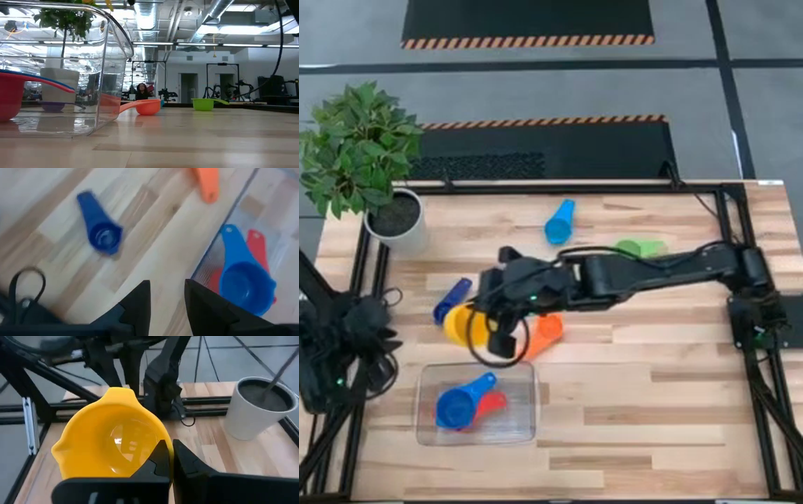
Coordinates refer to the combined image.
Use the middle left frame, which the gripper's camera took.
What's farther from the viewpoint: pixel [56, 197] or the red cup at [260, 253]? Pixel [56, 197], it's more distant.
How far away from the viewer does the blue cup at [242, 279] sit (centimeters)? I'd say 30.6 cm.
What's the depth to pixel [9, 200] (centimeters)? 32.3 cm.
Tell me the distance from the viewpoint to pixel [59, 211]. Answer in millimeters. I'd estimate 326 mm.
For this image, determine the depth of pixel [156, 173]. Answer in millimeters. It's 361 mm away.
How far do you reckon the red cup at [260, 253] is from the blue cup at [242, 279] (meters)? Looks like 0.051 m.
